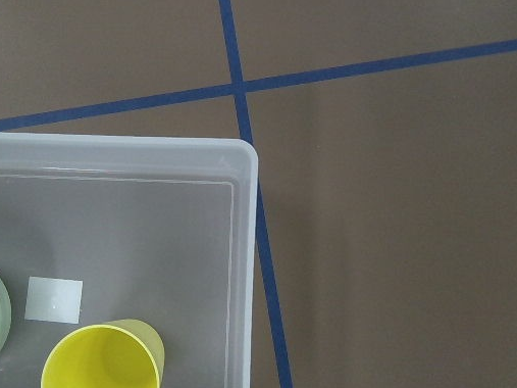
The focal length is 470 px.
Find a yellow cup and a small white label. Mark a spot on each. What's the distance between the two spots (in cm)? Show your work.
Yellow cup: at (102, 373), depth ≈ 37.9 cm
Small white label: at (52, 298), depth ≈ 39.6 cm
Offset across the image ≈ 7.3 cm
Depth offset = 39.6 - 37.9 = 1.7 cm
Distance = √(offset across the image² + depth offset²) = √(7.3² + 1.7²) = 7.5 cm
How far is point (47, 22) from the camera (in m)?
0.419
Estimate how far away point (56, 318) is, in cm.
39.5
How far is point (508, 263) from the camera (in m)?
0.390
